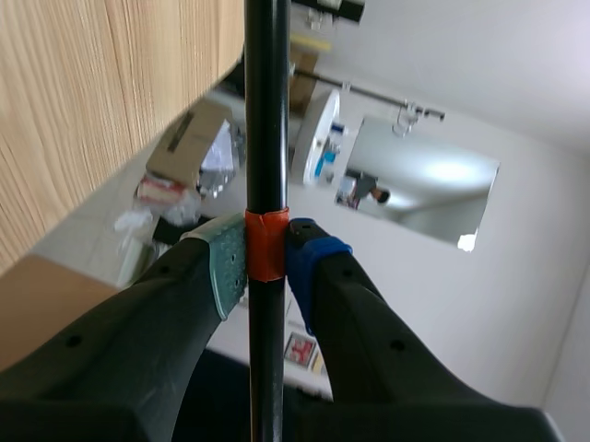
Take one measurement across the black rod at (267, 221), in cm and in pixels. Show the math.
Physical span: about 1.3 cm
Edge pixels: (245, 221), (287, 221)
Span in pixels = 287 - 245 = 42 px
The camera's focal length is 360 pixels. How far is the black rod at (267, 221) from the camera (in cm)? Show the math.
Distance from the camera = focal length * physical span / span in pixels = 360 * 1.3 / 42 = 11.1 cm
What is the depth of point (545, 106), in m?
1.875
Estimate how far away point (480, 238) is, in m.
2.229
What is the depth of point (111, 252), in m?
1.707
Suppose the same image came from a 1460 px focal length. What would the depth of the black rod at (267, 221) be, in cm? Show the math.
Distance from the camera = focal length * physical span / span in pixels = 1460 * 1.3 / 42 = 45.2 cm
